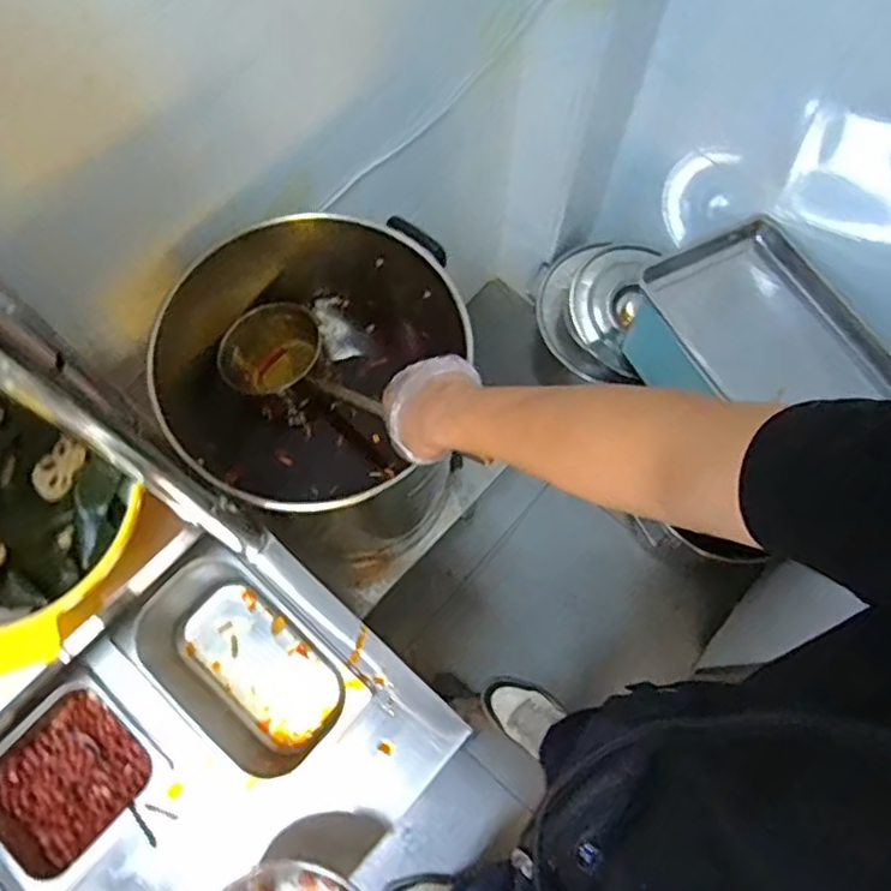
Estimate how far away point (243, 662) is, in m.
0.739
